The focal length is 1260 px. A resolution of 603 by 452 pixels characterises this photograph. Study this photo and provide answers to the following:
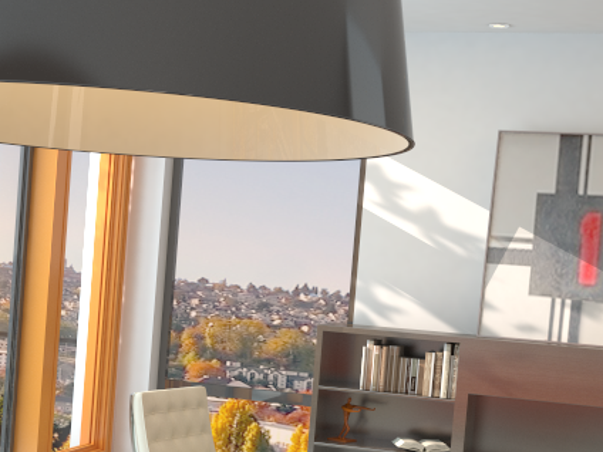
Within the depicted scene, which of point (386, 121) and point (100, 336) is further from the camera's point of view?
point (100, 336)

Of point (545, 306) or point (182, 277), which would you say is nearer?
point (545, 306)

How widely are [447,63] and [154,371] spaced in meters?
2.94

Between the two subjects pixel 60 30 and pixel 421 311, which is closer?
pixel 60 30

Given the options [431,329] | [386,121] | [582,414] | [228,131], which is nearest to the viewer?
[386,121]

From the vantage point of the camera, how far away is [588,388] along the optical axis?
7.69 m

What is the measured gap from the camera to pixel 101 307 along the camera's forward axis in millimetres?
8808

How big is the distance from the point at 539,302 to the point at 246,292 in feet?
6.77

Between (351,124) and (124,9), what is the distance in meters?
0.45

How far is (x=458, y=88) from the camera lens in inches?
341

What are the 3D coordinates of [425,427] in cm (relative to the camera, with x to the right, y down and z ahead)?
(82, 133, 842)

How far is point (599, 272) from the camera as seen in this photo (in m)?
8.09

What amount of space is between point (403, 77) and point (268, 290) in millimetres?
7875

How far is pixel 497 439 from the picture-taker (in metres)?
7.80

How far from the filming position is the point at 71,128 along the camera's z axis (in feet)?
4.76

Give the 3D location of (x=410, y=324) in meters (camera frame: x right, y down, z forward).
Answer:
(0.73, 0.67, 8.64)

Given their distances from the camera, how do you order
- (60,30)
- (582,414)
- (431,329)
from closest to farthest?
(60,30), (582,414), (431,329)

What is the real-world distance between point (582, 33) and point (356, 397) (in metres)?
2.76

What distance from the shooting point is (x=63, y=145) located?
4.76ft

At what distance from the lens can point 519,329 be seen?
811 centimetres

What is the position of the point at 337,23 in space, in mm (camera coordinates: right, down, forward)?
(27, -157, 1013)

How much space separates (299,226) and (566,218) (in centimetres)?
182

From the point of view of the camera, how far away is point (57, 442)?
27.0ft
